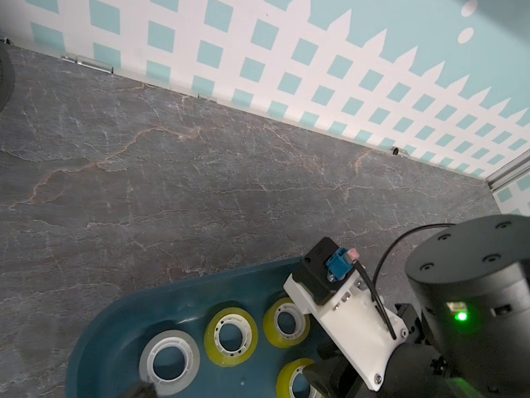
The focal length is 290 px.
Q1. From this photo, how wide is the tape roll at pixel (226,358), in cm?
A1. It measures about 5 centimetres.

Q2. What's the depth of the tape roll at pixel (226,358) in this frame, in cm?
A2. I'd say 26 centimetres.

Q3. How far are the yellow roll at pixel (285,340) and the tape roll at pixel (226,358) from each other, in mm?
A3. My estimate is 61 millimetres.

